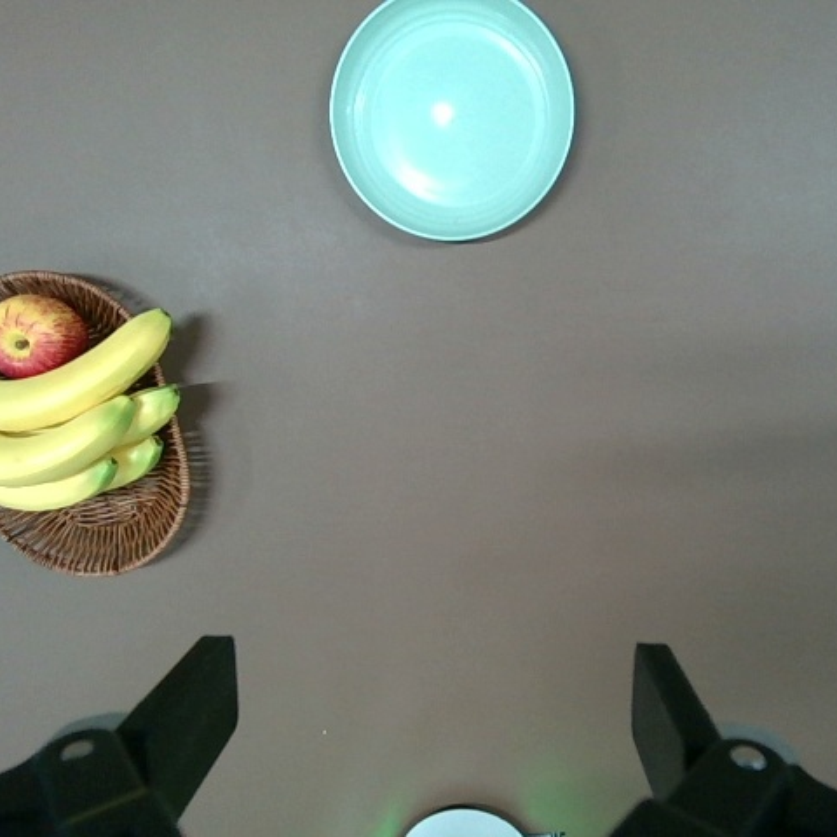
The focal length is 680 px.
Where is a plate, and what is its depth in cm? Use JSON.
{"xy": [450, 100], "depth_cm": 56.2}
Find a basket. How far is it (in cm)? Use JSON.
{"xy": [110, 532], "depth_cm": 64.0}
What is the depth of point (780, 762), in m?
0.105
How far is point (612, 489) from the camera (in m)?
0.632
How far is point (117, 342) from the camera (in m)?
0.545
